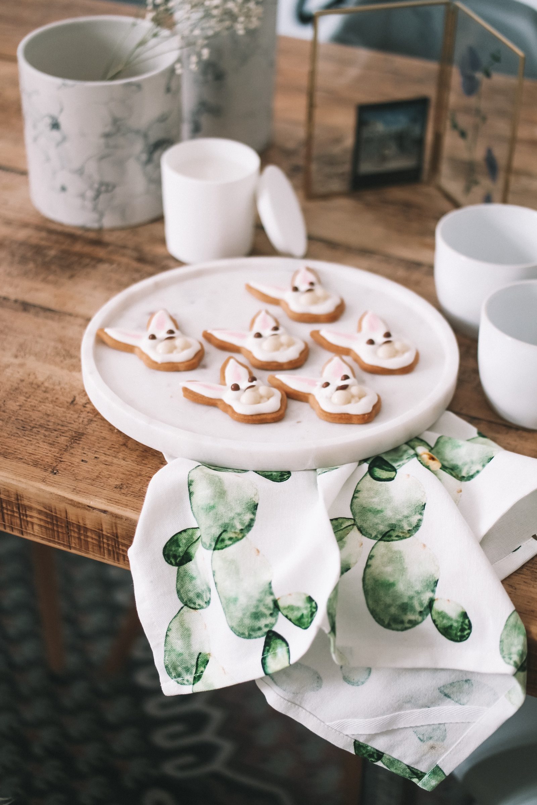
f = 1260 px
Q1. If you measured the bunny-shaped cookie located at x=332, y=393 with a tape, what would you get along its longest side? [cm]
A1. It's 9.0 cm long.

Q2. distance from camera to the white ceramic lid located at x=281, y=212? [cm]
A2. 118.2 cm, roughly.

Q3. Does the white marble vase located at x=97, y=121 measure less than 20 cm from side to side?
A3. Yes.

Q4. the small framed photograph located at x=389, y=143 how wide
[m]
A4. It's about 0.076 m across.

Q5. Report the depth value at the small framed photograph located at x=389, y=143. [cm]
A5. It's about 129.3 cm away.

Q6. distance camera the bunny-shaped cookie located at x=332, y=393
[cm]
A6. Somewhere near 99.3 cm.

